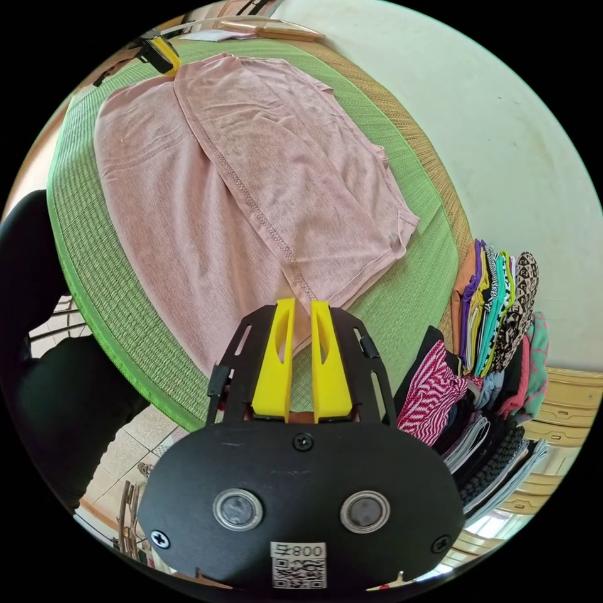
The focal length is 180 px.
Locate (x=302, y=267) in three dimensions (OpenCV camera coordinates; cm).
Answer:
(-0.1, -4.3, 18.6)

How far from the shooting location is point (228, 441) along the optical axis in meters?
0.043

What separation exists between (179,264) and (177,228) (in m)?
0.034

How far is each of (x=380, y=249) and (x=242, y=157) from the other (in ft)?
0.703

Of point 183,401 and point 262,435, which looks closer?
point 262,435

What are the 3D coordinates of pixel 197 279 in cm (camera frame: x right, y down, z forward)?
(-9.7, -2.5, 14.3)

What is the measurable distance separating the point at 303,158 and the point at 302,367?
26.4 cm

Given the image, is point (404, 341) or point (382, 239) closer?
point (382, 239)

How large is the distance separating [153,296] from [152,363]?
6.6cm

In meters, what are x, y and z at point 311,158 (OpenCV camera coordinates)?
(0.011, -0.200, 0.188)

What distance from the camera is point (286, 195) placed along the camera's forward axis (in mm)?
176

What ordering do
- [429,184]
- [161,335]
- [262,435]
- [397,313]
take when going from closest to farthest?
[262,435] < [161,335] < [397,313] < [429,184]

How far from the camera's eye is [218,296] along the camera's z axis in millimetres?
152

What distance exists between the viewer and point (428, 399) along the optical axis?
0.277m

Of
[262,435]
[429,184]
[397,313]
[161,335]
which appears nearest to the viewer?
[262,435]

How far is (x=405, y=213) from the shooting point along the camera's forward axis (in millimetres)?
256

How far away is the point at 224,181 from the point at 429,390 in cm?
47.1

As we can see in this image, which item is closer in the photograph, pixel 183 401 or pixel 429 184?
pixel 183 401

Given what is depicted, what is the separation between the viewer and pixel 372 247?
22.3 centimetres

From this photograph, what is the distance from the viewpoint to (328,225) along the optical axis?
0.650 feet

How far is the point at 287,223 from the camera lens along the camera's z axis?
17.8 centimetres

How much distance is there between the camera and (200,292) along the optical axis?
0.145 metres

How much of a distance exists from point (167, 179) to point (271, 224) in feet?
0.410
